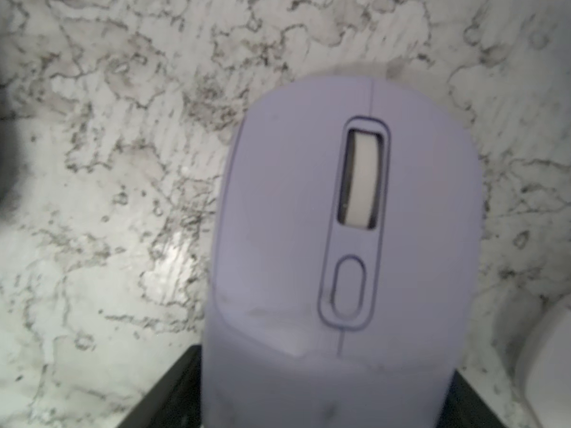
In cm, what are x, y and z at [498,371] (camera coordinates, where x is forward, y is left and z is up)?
(9.6, -6.5, -4.4)

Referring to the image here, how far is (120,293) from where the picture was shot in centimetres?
10.3

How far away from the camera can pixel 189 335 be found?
103mm

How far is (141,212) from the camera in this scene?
9.8 centimetres

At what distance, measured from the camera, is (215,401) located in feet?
0.247

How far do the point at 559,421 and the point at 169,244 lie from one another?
0.111 metres

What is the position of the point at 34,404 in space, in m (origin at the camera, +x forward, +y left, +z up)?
(0.113, 0.078, -0.055)

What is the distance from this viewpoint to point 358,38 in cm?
8.2

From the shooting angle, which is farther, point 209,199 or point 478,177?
point 209,199

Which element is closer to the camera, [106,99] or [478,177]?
[478,177]

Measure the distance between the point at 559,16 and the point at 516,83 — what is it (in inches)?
0.75

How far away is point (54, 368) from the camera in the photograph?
110 mm

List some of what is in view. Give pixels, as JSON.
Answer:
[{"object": "lilac mouse", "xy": [345, 214]}]

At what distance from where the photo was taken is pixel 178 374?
87mm

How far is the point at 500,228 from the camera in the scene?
0.087 m

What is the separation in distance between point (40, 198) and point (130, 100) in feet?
0.125

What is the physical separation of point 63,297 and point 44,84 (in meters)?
0.058
